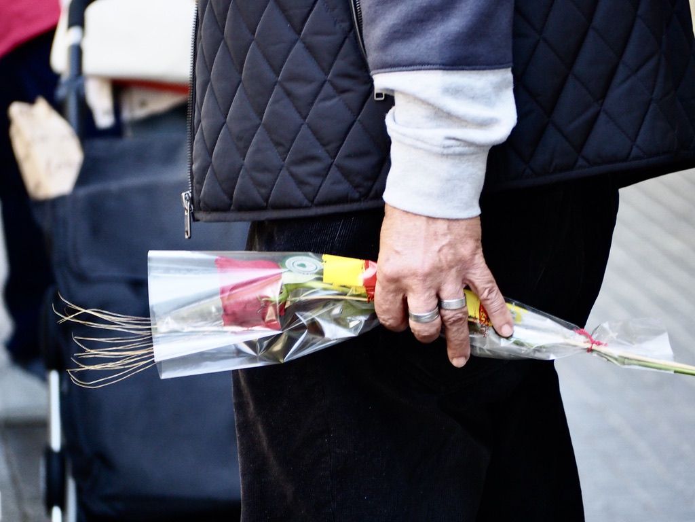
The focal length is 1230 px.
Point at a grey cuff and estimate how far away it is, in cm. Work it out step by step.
Location: (435, 181)
Edges: (386, 179), (482, 184)
Apparent size = √((482 − 386)² + (184 − 179)²) = 96 px
True size ≈ 8.2 cm
Distance from the camera = focal length × true size ÷ apparent size = 1230 × 8.2 ÷ 96 = 105.1 cm
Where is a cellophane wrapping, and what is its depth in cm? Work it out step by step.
Location: (331, 314)
Edges: (152, 301), (669, 347)
Apparent size = √((669 − 152)² + (347 − 301)²) = 519 px
True size ≈ 48.8 cm
Distance from the camera = focal length × true size ÷ apparent size = 1230 × 48.8 ÷ 519 = 115.7 cm
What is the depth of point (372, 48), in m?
1.027
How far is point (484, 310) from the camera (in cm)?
114.1
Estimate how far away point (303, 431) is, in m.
1.179
